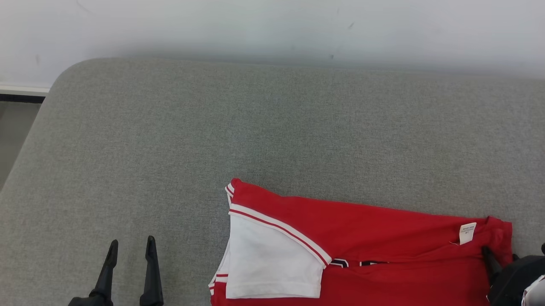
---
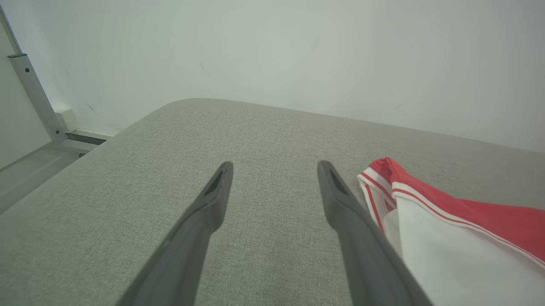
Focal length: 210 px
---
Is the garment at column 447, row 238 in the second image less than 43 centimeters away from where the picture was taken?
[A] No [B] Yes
[B] Yes
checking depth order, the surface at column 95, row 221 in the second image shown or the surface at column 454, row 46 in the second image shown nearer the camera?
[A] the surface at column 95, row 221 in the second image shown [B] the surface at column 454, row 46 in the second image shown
[A] the surface at column 95, row 221 in the second image shown
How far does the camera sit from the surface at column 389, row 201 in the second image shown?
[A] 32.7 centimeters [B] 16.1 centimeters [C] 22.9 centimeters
[C] 22.9 centimeters
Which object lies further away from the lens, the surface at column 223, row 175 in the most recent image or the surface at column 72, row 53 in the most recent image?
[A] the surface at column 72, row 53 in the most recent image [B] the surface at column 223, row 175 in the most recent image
[A] the surface at column 72, row 53 in the most recent image
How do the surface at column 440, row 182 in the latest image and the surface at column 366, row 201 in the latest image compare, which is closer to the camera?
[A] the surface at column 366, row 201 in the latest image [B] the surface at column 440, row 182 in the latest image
[A] the surface at column 366, row 201 in the latest image
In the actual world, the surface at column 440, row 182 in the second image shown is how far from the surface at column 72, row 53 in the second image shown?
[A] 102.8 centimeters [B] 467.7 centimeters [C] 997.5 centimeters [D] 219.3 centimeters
[A] 102.8 centimeters
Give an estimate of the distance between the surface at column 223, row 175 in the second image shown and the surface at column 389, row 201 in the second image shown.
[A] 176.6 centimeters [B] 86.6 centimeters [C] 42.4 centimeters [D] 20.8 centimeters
[D] 20.8 centimeters
